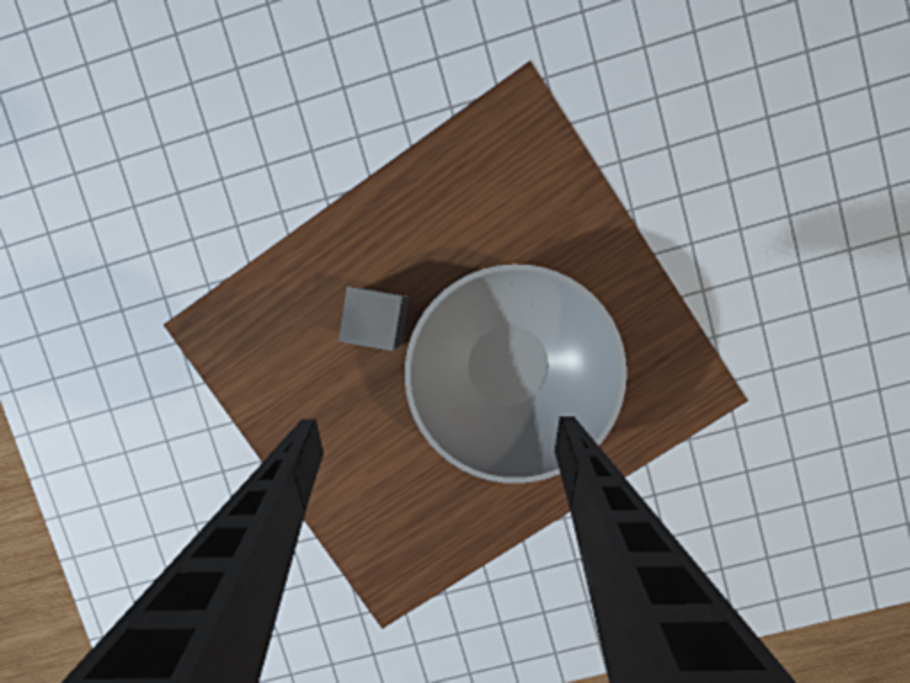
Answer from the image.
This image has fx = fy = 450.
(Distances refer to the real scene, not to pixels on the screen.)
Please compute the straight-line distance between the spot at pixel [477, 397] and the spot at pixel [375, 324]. 8.3 centimeters
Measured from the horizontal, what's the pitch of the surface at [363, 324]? 0°
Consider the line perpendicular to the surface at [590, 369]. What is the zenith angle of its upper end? 47°
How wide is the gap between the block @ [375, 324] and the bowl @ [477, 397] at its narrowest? 1.1 centimeters
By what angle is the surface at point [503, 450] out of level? 51°
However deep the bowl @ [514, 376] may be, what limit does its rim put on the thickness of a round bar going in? 11.9 centimeters
